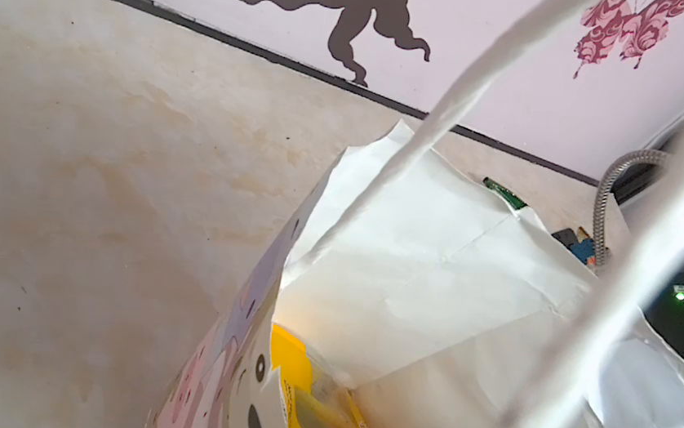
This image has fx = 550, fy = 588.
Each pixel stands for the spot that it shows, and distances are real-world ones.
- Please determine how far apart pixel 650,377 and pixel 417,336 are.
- It comes to 110 mm.
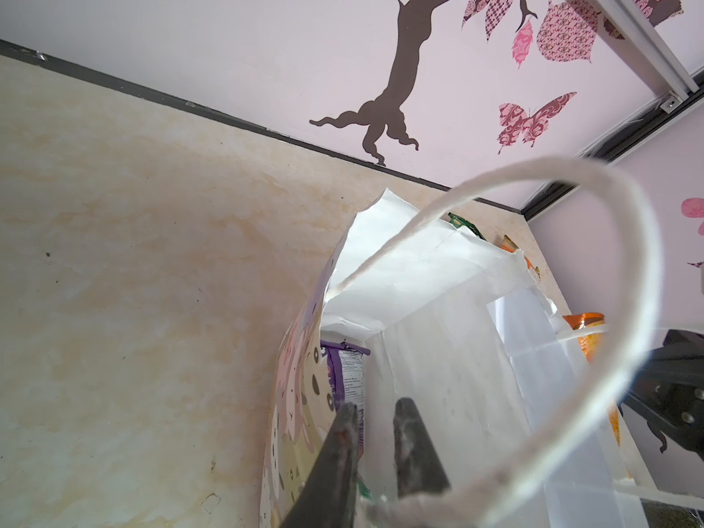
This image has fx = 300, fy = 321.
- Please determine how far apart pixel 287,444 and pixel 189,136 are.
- It comes to 463 mm.
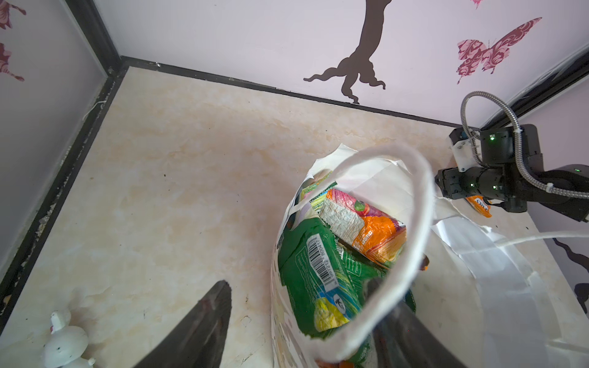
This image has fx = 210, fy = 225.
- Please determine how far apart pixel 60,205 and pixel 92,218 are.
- It comes to 55 mm.
